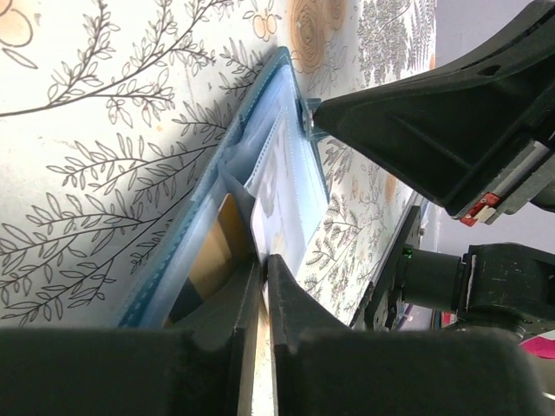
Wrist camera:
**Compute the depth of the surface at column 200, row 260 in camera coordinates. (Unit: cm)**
I'd estimate 11.2 centimeters.

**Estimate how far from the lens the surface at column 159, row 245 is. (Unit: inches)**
That's 4.7 inches.

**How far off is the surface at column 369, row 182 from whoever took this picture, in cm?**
It's roughly 32.3 centimeters from the lens.

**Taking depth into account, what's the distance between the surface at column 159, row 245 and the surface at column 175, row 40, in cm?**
roughly 6.7 centimeters

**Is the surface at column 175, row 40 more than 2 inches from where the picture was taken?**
yes

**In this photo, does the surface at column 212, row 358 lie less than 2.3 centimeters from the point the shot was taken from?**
no

